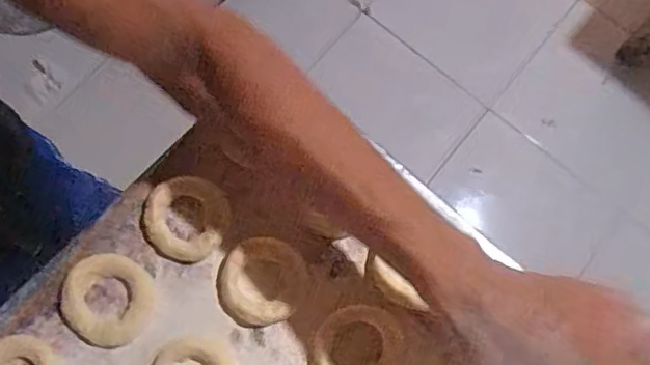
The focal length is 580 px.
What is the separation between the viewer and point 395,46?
4.973ft

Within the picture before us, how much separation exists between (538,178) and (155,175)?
4.141ft

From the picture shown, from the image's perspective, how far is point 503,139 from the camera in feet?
4.913

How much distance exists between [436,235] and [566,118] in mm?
1254

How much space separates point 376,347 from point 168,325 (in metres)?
0.149

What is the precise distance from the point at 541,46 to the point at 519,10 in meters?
0.112

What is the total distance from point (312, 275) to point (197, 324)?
0.292 ft

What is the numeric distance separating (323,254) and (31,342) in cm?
21.5

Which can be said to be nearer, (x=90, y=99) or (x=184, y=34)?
(x=184, y=34)

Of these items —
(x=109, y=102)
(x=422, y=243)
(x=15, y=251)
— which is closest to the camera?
(x=422, y=243)

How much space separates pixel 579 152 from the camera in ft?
4.753

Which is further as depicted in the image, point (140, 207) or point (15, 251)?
point (15, 251)

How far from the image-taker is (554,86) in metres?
1.481

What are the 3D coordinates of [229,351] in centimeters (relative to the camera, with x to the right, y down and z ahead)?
(-6.7, 12.0, 41.5)

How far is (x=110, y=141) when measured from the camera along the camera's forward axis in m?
1.461

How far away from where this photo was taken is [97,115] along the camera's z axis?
1445mm

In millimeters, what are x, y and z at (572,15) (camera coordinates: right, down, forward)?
(639, -433, 1510)

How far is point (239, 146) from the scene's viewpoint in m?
0.375

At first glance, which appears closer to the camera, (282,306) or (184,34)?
(184,34)

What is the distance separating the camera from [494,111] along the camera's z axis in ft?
4.848

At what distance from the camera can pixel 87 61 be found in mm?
1388

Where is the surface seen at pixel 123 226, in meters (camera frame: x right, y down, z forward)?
(-0.150, 0.033, 0.436)

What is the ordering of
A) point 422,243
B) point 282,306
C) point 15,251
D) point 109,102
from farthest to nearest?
point 109,102
point 15,251
point 282,306
point 422,243
